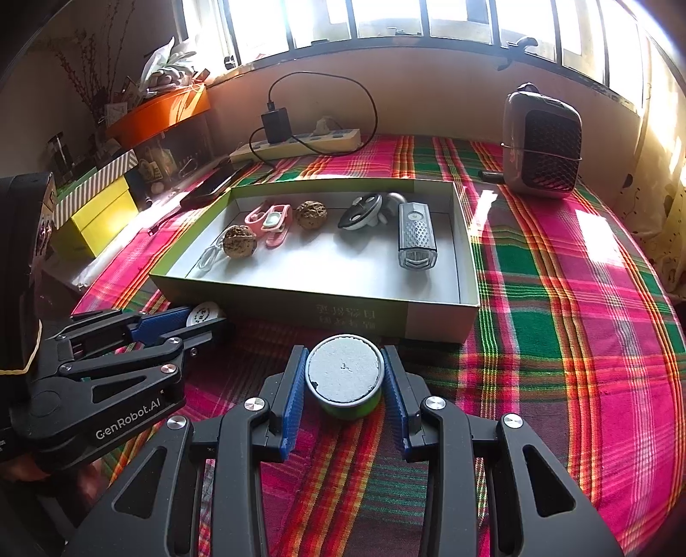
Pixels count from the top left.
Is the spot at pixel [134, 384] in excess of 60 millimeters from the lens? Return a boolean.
True

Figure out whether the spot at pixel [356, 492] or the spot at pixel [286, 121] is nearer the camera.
spot at pixel [356, 492]

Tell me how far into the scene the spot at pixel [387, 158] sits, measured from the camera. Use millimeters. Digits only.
360

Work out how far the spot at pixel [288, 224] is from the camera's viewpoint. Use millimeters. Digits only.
250

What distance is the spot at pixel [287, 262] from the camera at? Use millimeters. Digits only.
215

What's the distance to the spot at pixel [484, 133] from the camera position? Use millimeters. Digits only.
404

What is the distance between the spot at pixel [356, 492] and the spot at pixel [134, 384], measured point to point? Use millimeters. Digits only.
110

